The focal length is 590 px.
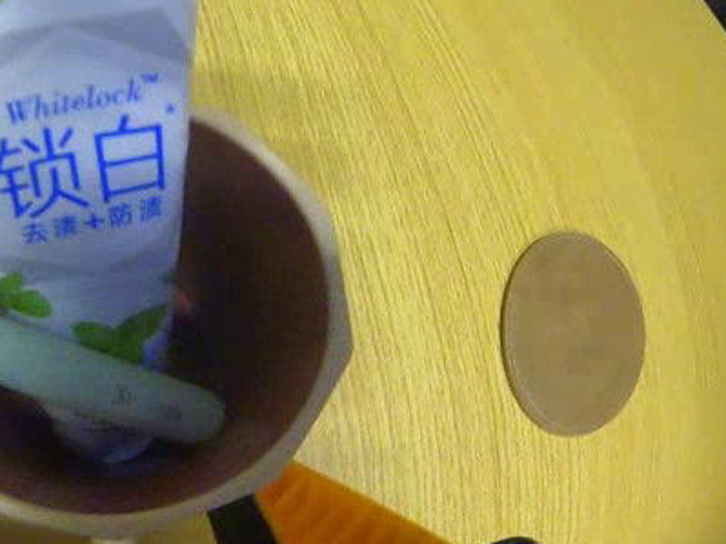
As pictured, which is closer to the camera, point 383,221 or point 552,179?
point 383,221

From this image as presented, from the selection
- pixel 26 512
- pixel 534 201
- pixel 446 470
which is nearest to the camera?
pixel 26 512

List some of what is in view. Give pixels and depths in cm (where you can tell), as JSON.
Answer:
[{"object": "white toothpaste tube", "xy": [48, 37]}, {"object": "beige cup", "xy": [301, 346]}, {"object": "wooden table", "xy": [455, 75], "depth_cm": 25.9}, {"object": "round brown coaster", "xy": [568, 332], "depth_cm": 24.6}]

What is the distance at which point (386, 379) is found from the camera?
20.2 cm

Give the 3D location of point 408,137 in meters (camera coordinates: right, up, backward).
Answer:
(0.021, 0.060, -0.235)

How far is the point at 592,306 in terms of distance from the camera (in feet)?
0.844

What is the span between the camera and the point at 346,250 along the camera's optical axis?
0.208 metres

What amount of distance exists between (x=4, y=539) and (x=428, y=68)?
266 mm

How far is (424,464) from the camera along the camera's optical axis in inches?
7.94

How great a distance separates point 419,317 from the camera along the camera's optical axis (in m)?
0.214

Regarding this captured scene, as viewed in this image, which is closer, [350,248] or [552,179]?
[350,248]

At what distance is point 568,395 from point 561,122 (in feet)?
0.477

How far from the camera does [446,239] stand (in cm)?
22.9

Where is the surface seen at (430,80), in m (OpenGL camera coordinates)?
(0.036, 0.093, -0.251)

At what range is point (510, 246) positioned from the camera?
243 millimetres

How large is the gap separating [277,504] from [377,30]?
0.223m

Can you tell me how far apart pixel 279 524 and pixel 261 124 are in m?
0.157

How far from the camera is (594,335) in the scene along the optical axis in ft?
0.833
